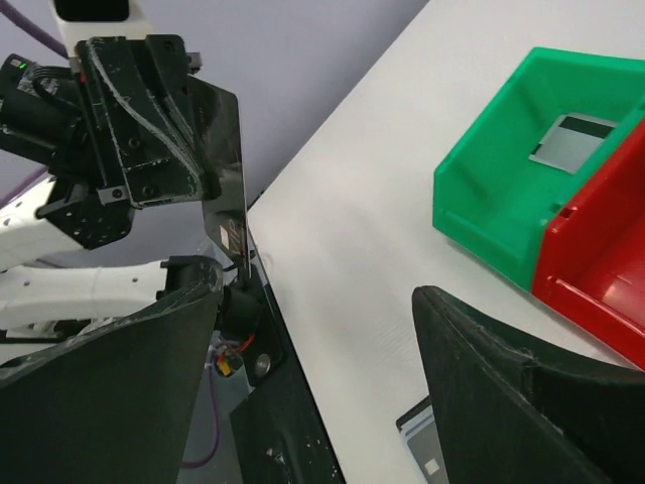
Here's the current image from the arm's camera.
**i need the depth for pixel (161,41)
[A] 0.236 m
[B] 0.109 m
[C] 0.512 m
[D] 0.050 m**
A

**What's the length of the vector from pixel (161,41) to pixel (614,34)?
[A] 0.074 m
[B] 0.237 m
[C] 0.132 m
[D] 0.424 m**
D

**For this photo, is pixel (614,34) or pixel (60,279) closer to the camera?
[A] pixel (614,34)
[B] pixel (60,279)**
A

**How much deeper does pixel (276,420) sit in the image than pixel (584,147)?
[A] 0.064 m
[B] 0.127 m**
B

**Could you estimate how far pixel (545,29) is from the camera?
[A] 0.449 m
[B] 0.297 m**
A

